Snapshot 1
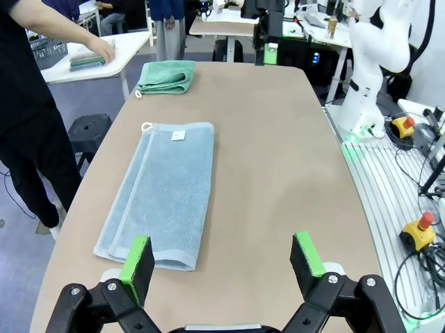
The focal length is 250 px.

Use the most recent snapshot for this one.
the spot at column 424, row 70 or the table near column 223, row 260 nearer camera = table near column 223, row 260
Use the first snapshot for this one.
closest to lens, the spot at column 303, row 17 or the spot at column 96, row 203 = spot at column 96, row 203
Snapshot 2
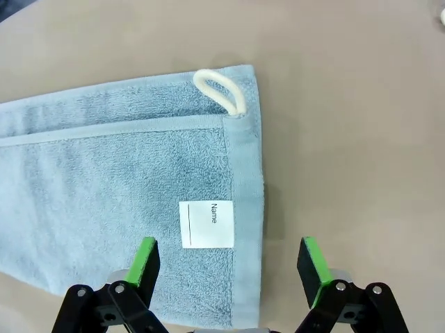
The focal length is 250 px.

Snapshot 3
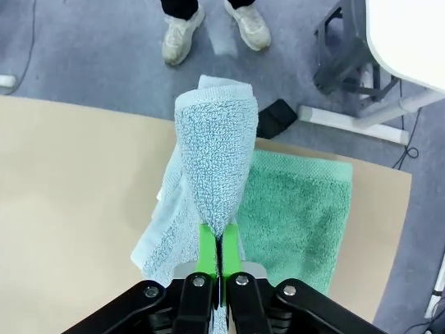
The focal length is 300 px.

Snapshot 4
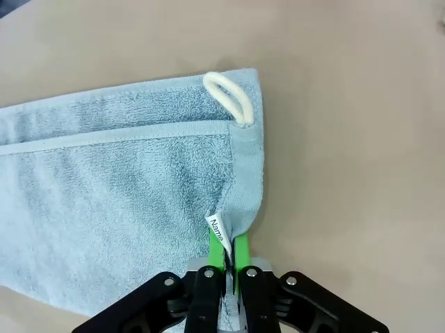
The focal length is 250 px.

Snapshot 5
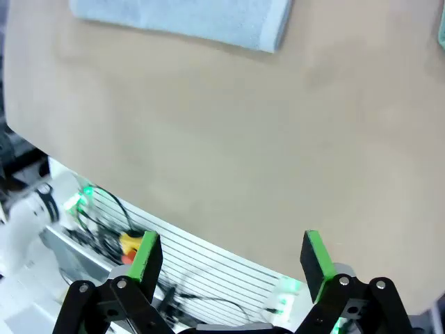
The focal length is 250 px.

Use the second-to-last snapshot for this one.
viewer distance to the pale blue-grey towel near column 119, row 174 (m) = 0.15
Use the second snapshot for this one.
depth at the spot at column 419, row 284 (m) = 0.16
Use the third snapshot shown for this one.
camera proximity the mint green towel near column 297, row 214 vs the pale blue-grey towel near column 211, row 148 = pale blue-grey towel
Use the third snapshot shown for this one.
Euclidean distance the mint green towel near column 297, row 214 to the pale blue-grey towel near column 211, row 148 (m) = 0.19
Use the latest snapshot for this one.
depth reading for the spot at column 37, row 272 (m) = 1.06
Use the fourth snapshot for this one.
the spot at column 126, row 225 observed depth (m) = 0.16
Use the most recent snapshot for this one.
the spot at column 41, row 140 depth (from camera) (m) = 0.51
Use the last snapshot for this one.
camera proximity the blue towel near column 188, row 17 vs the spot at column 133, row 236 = blue towel near column 188, row 17
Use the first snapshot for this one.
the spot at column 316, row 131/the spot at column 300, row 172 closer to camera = spot at column 300, row 172
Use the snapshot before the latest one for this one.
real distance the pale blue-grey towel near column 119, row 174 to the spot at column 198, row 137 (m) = 0.06
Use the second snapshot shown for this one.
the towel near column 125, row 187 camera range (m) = 0.17
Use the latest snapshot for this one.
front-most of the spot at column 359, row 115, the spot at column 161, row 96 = spot at column 359, row 115
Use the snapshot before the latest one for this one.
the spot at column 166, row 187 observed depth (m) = 0.14
